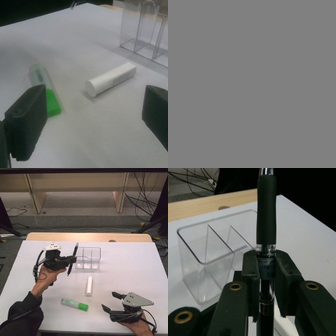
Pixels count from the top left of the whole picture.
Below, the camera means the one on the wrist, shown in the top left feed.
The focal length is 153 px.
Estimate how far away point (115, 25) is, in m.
0.433
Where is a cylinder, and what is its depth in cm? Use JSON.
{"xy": [111, 77], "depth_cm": 22.8}
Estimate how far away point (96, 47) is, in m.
0.341
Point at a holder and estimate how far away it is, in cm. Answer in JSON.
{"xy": [159, 33], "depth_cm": 25.3}
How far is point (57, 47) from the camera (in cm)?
35.0
